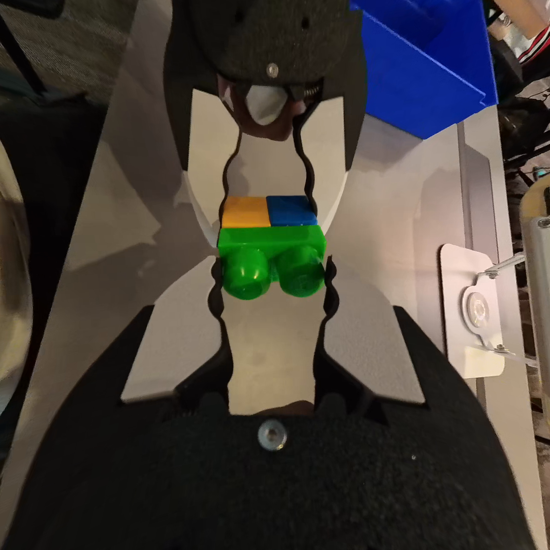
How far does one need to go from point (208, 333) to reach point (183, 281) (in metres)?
0.035

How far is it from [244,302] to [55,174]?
0.316m

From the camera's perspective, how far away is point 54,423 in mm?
54

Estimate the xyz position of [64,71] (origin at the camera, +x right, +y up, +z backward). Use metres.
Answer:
(-0.769, 0.745, -0.845)

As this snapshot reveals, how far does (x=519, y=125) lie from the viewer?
1.895 m

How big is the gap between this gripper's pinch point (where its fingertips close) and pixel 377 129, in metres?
0.374

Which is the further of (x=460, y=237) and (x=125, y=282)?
(x=460, y=237)

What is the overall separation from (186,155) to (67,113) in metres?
0.346

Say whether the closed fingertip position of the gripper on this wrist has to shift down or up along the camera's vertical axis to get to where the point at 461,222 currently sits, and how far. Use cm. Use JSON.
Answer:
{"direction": "up", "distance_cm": 9.2}

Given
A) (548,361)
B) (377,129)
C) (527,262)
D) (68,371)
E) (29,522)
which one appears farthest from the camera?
(377,129)

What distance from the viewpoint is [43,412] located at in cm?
17.2

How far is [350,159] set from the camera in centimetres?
14.6

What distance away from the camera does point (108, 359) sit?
2.70 inches

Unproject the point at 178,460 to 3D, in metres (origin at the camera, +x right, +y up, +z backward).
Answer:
(-0.019, -0.036, -0.045)

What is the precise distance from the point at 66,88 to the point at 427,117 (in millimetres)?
1186

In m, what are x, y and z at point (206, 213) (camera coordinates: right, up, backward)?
(-0.045, 0.040, -0.151)

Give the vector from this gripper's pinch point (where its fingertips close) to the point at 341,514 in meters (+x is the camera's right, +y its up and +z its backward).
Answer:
(0.012, -0.050, 0.104)

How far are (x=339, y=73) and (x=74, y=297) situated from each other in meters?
0.244

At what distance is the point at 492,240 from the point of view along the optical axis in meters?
0.486

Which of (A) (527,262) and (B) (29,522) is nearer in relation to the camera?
(B) (29,522)

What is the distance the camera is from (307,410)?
25.9cm

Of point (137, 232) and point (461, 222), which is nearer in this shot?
point (137, 232)

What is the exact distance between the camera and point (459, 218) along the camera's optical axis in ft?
1.464

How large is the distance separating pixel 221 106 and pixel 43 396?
0.779 feet

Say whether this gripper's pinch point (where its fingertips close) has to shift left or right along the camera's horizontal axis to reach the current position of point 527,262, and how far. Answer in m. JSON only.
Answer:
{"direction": "right", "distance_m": 0.314}

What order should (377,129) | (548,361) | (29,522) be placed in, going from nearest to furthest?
1. (29,522)
2. (548,361)
3. (377,129)

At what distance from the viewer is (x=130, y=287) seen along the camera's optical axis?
20.7cm
